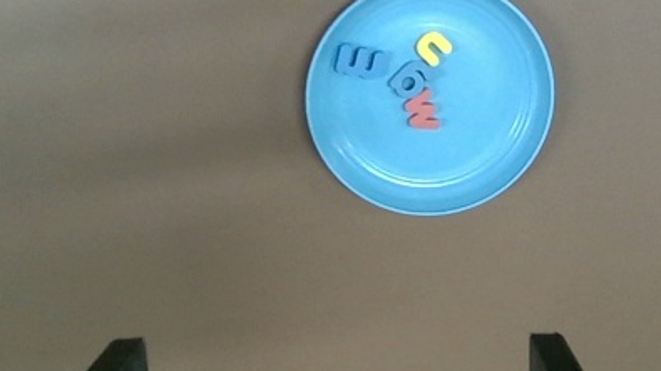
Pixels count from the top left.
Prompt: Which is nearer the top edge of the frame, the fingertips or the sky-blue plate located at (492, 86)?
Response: The sky-blue plate located at (492, 86).

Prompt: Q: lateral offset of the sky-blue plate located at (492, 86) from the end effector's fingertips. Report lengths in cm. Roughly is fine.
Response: Right: 10 cm.

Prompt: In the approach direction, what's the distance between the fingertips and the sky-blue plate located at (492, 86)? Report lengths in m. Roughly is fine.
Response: 0.38 m.

